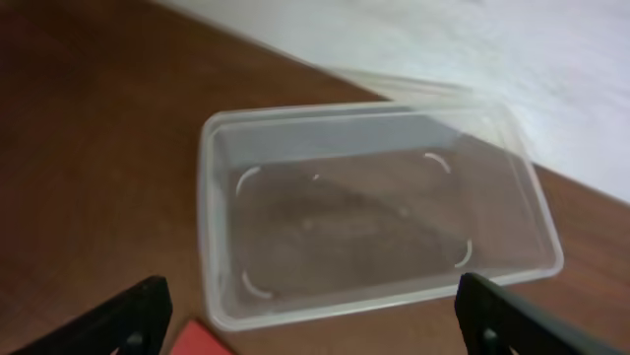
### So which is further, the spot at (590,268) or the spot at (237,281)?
spot at (590,268)

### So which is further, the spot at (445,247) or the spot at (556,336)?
spot at (445,247)

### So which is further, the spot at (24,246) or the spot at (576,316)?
spot at (576,316)

